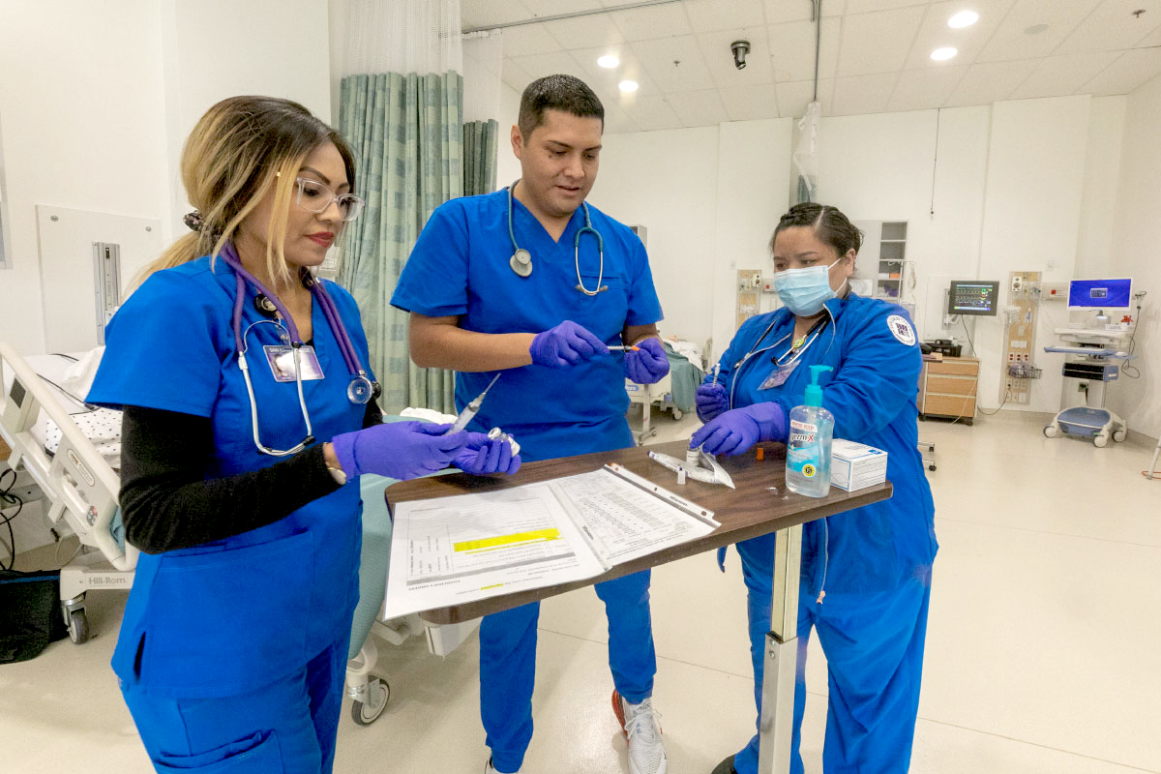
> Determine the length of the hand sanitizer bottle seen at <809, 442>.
roughly 180 mm
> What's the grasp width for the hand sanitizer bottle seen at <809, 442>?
roughly 60 mm
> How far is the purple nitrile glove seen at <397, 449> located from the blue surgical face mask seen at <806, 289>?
roughly 776 mm
